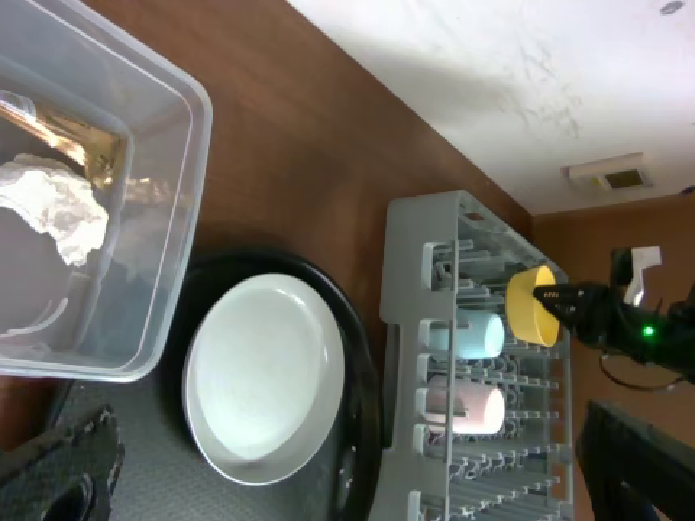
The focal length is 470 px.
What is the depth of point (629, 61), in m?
0.583
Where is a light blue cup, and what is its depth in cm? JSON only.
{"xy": [482, 330], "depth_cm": 59.4}
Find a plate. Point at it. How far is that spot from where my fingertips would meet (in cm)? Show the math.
Where the fingertips would meet: pixel (348, 428), depth ~ 9.5 cm
Plate: pixel (267, 363), depth ~ 44.8 cm
Forward = object depth - fingertip depth = 44.8 - 9.5 = 35.3 cm
Right of the fingertips ~ -8.1 cm
Down from the fingertips ~ 6.4 cm
Total distance = sqrt(forward**2 + right**2 + down**2) = sqrt(35.3**2 + (-8.1)**2 + 6.4**2) = 36.8 cm
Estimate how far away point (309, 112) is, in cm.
53.5
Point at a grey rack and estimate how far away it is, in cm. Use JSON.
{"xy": [449, 274], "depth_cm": 57.2}
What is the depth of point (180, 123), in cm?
30.5
